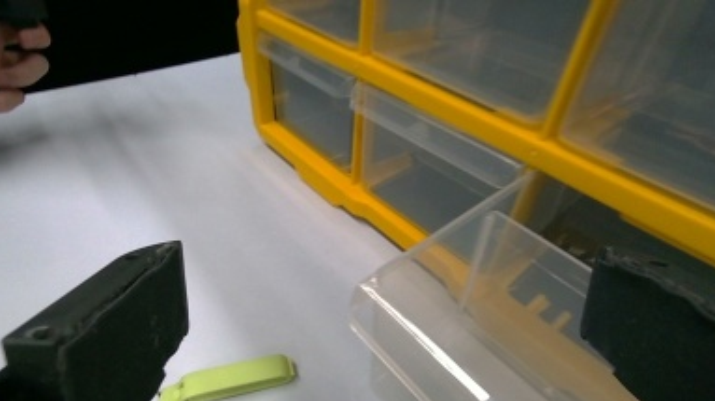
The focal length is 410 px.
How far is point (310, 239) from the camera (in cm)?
29.5
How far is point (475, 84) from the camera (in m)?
0.194
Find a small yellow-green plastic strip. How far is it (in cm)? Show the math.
Pixel: (219, 383)
Edges: (221, 365), (229, 396)
Size in the image = sqrt((229 - 221)^2 + (396 - 365)^2) = 32 px
Physical size: about 1.6 cm
Distance = focal length * physical size / size in the image = 410 * 1.6 / 32 = 20.5 cm
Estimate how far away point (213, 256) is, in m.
0.280
